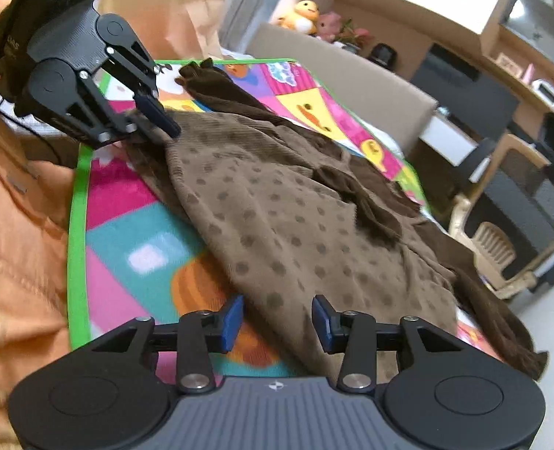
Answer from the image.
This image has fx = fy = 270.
Operator: the spot at (85, 133) or the padded headboard located at (346, 83) nearer to camera
Tell me briefly.
Robot: The spot at (85, 133) is the nearer one.
